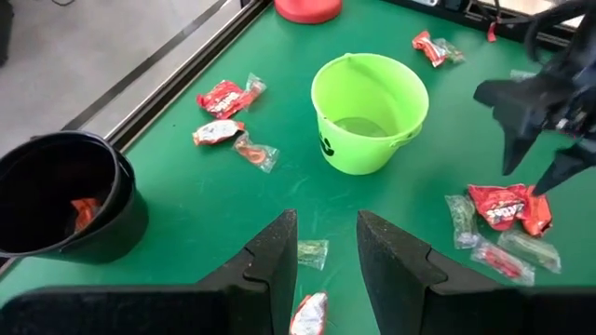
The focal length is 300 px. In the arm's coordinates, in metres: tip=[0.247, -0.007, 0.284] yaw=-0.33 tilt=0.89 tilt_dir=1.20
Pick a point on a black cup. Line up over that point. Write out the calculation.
Black cup: at (65, 167)
Going straight down, the gripper lands at: (300, 310)
Offset right in the image ≈ -0.305 m
Offset up in the image ≈ 0.163 m
Image right, in the arm's axes = (cos(yaw), sin(yaw)) = (cos(-0.33), sin(-0.33)) = (0.946, -0.324)
Image up, in the arm's axes = (-sin(yaw), cos(yaw)) = (0.324, 0.946)
Move = offset right * image right + offset up * image up = -0.305 * (0.946, -0.324) + 0.163 * (0.324, 0.946) = (-0.236, 0.253) m
Target = tip + move = (0.247, -0.007) + (-0.236, 0.253) = (0.011, 0.246) m
Distance to move = sqrt((-0.236)^2 + 0.253^2) = 0.346 m
Already lined up (within 0.02 m)? 0.346 >= 0.02, so no
